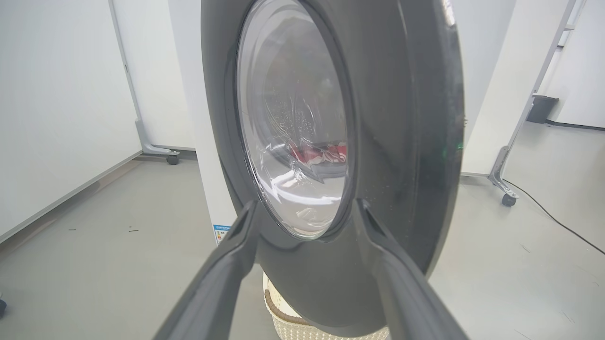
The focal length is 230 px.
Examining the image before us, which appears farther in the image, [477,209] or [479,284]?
[477,209]

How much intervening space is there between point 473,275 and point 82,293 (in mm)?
1020

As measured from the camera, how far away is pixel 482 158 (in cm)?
102.5

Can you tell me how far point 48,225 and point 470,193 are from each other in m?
1.528

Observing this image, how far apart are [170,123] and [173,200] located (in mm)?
424

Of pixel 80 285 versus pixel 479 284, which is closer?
pixel 80 285

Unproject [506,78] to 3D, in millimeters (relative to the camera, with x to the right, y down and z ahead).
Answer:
(789, -399, 862)

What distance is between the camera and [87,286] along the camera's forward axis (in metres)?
0.460

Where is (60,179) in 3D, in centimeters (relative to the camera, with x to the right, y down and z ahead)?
(-76.8, -0.4, 69.5)

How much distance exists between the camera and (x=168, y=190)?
78.8 centimetres

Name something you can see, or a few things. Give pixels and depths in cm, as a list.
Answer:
- white partition panel [57,94]: 65.9 cm

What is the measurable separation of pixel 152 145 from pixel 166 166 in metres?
0.207

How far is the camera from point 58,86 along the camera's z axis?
65.8cm

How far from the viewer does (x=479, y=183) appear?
1.092 metres

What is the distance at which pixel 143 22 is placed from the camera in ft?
2.657

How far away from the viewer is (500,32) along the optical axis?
0.358m

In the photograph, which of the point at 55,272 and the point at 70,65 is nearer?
the point at 55,272

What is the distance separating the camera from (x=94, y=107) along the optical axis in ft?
2.573
